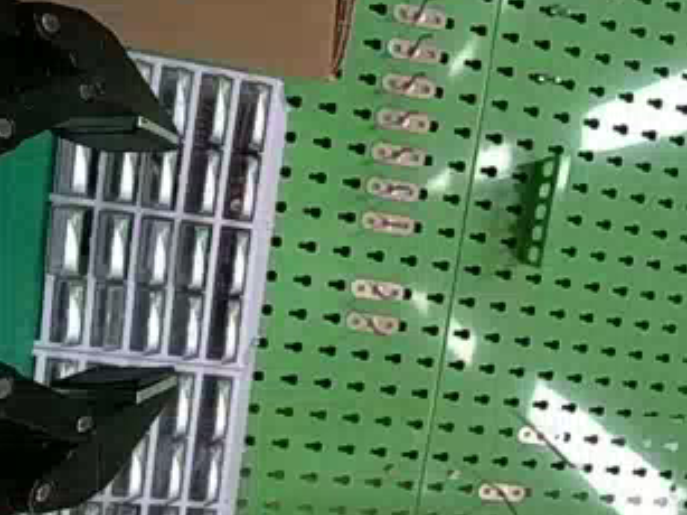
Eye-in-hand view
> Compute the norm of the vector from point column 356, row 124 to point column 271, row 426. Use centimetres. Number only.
46.5
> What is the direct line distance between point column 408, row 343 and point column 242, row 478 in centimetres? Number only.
32.4
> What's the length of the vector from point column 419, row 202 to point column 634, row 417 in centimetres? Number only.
50.7
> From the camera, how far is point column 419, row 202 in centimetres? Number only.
71.2
